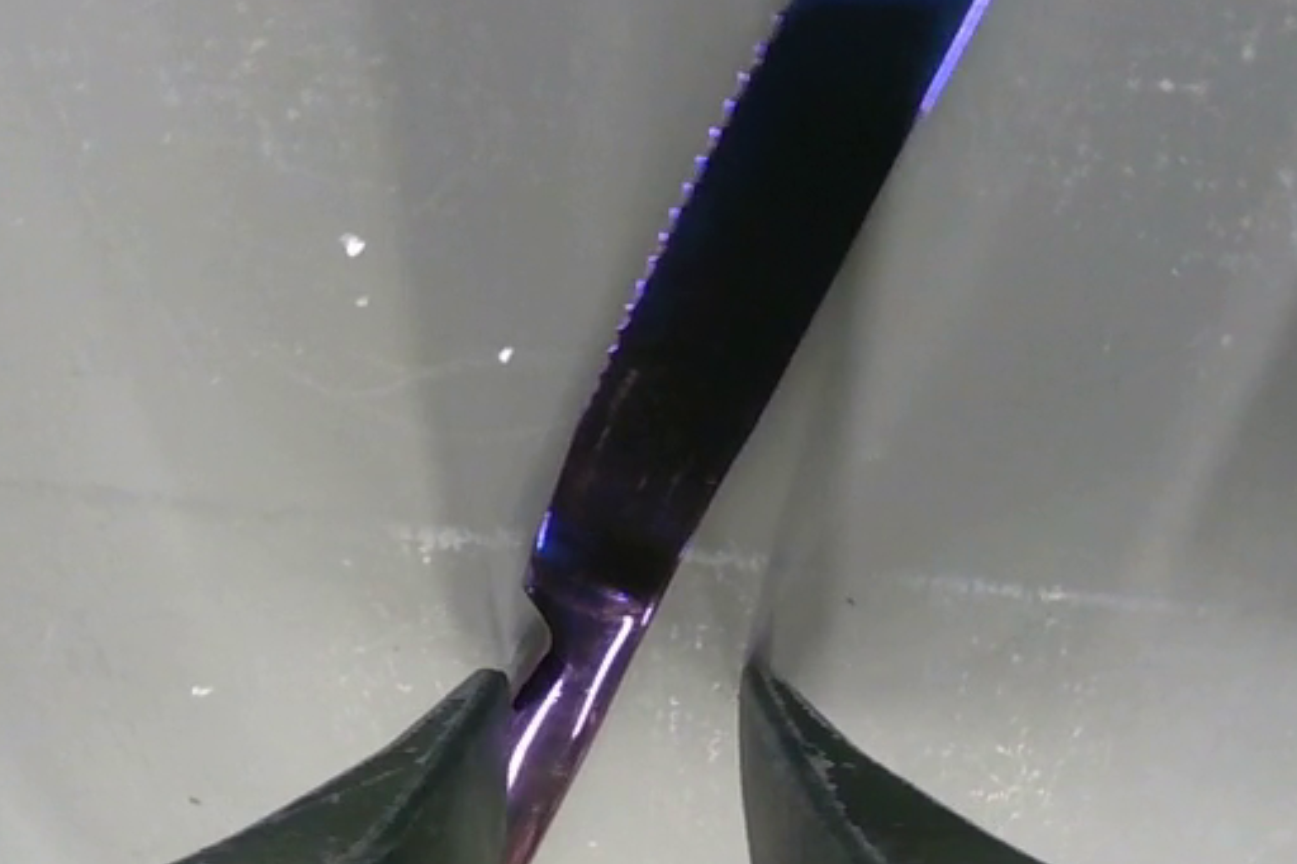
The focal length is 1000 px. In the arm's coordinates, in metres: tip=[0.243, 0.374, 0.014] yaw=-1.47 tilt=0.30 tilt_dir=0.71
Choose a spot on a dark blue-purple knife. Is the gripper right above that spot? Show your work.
Dark blue-purple knife: pixel (882, 16)
Where the gripper would land: (625, 679)
Offset right in the picture ≈ 0.025 m
Offset up in the picture ≈ 0.091 m
Picture right, in the arm's axes = (cos(yaw), sin(yaw)) = (cos(-1.47), sin(-1.47)) = (0.101, -0.995)
Picture up, in the arm's axes = (-sin(yaw), cos(yaw)) = (0.995, 0.101)
Move = offset right · picture right + offset up · picture up = 0.025 · (0.101, -0.995) + 0.091 · (0.995, 0.101) = (0.093, -0.016) m
Target = tip + move = (0.243, 0.374) + (0.093, -0.016) = (0.336, 0.358) m
Distance to move = √(0.093² + (-0.016)²) = 0.094 m
Lined up (within 0.02 m)? 0.094 ≥ 0.02, so no
